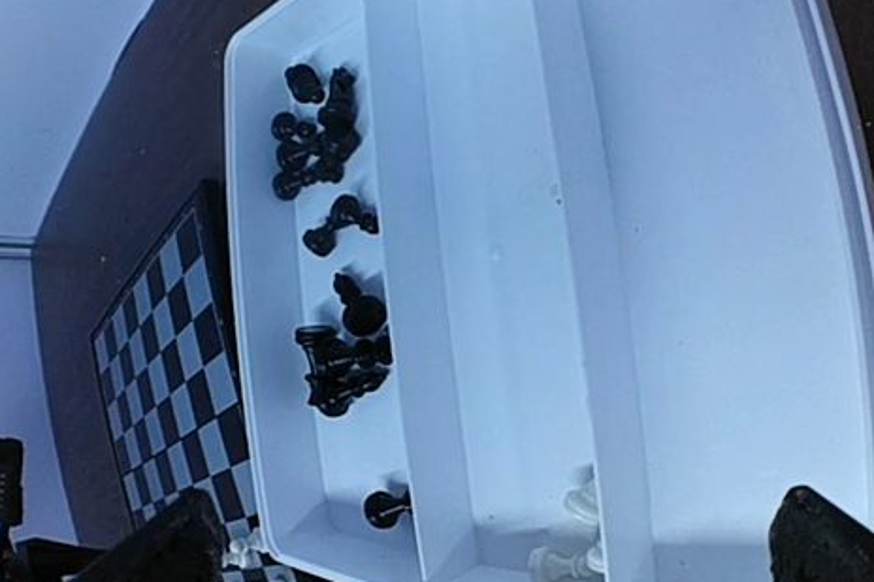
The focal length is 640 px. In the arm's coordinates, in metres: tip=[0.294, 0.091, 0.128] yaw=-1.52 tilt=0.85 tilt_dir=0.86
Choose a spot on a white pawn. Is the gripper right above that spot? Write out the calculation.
White pawn: pixel (549, 567)
Going straight down, the gripper lands at: (735, 409)
Gap right in the picture ≈ -0.063 m
Gap up in the picture ≈ -0.065 m
Picture right, in the arm's axes = (cos(yaw), sin(yaw)) = (cos(-1.52), sin(-1.52)) = (0.051, -0.999)
Picture up, in the arm's axes = (-sin(yaw), cos(yaw)) = (0.999, 0.051)
Move = gap right · picture right + gap up · picture up = -0.063 · (0.051, -0.999) + (-0.065) · (0.999, 0.051) = (-0.068, 0.060) m
New position = tip + move = (0.294, 0.091) + (-0.068, 0.060) = (0.226, 0.151) m
Distance to move = √((-0.068)² + 0.060²) = 0.091 m
Lined up (within 0.02 m)? 0.091 ≥ 0.02, so no
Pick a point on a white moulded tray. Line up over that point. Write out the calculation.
White moulded tray: pixel (613, 168)
Going straight down, the gripper lands at: (735, 409)
Gap right in the picture ≈ -0.040 m
Gap up in the picture ≈ 0.078 m
Picture right, in the arm's axes = (cos(yaw), sin(yaw)) = (cos(-1.52), sin(-1.52)) = (0.051, -0.999)
Picture up, in the arm's axes = (-sin(yaw), cos(yaw)) = (0.999, 0.051)
Move = gap right · picture right + gap up · picture up = -0.040 · (0.051, -0.999) + 0.078 · (0.999, 0.051) = (0.076, 0.044) m
New position = tip + move = (0.294, 0.091) + (0.076, 0.044) = (0.370, 0.135) m
Distance to move = √(0.076² + 0.044²) = 0.088 m
Lined up to begin with (within 0.02 m)? 0.088 ≥ 0.02, so no
